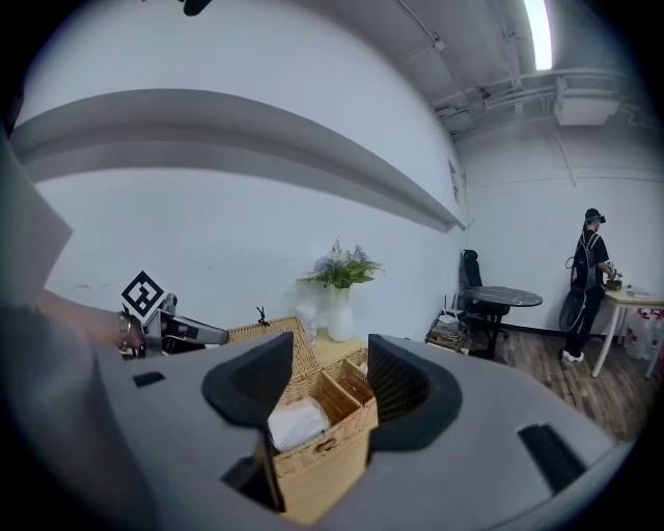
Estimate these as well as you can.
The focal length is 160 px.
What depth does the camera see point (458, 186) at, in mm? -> roughly 1632 mm
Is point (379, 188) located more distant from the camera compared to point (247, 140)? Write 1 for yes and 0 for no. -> 1
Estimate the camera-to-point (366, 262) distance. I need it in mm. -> roughly 455 mm
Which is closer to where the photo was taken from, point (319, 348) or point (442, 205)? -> point (319, 348)
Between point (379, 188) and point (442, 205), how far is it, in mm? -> roughly 692 mm
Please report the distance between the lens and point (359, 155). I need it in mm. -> roughly 566 mm
